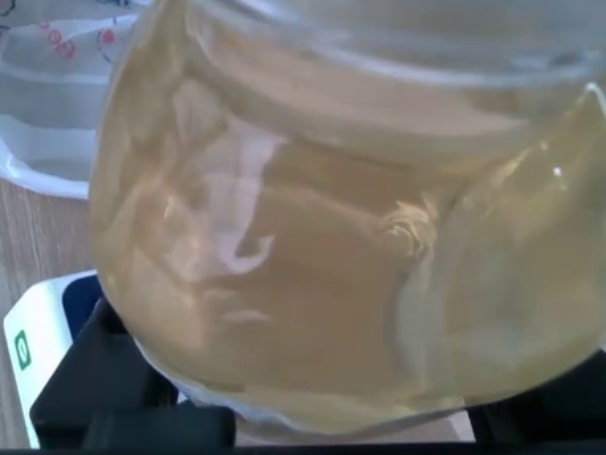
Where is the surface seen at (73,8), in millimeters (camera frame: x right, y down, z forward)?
(-203, -194, 361)

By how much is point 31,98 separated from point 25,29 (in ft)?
0.18

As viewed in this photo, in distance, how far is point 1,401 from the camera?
20.3cm

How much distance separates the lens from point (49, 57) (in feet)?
1.04

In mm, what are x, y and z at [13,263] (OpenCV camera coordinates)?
(-169, 21, 238)

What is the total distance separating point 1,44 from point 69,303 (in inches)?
8.47

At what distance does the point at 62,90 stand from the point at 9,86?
3.9 cm

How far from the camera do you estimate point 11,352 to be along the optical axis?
0.680 feet

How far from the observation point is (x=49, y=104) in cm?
30.6

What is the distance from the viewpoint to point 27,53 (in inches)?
11.90

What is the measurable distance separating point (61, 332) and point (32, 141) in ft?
0.53

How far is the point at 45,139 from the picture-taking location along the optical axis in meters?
0.29

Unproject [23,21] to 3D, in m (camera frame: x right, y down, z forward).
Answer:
(-0.219, -0.162, 0.317)

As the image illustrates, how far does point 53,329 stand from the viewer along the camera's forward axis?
0.19 m

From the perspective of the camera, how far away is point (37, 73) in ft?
1.01

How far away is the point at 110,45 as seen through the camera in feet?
1.18

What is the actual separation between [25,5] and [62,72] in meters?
0.07

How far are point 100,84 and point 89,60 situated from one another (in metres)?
0.02
